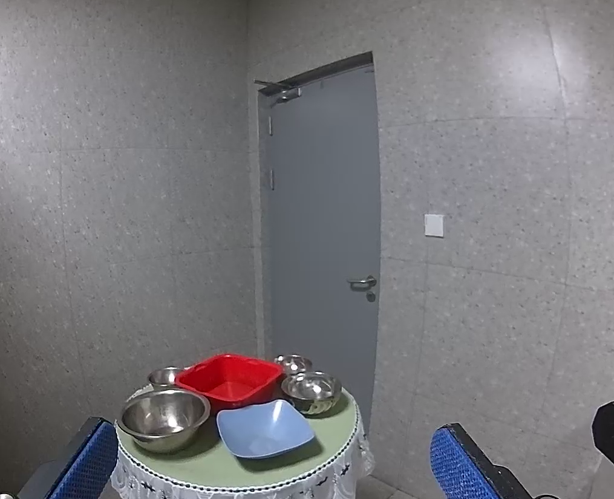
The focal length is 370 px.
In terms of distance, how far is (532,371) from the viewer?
1286 millimetres

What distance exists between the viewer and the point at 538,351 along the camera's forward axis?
127.2 centimetres

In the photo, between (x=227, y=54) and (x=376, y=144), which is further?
(x=227, y=54)

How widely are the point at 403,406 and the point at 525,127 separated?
139.6cm

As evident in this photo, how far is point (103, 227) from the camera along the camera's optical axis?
1.619 meters

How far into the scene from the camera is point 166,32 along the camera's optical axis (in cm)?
177.9

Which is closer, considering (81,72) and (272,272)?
(81,72)

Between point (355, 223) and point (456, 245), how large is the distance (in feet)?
1.839

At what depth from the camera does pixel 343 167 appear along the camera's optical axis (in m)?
1.909

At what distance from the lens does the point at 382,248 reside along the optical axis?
174.2 centimetres

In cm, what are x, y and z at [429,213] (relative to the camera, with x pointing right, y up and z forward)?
(53.1, 16.6, 157.0)

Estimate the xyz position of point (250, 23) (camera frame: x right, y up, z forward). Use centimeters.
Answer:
(-32.1, 151.4, 214.4)

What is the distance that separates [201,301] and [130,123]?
3.517ft

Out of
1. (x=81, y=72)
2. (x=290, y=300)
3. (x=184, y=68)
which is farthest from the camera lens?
(x=290, y=300)

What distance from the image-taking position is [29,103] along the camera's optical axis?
1284 millimetres

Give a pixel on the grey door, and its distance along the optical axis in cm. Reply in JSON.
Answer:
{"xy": [322, 232], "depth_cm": 205.0}

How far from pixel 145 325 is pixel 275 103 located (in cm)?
149.3

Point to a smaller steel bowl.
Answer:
[292, 362]

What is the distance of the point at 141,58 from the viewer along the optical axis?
1696mm
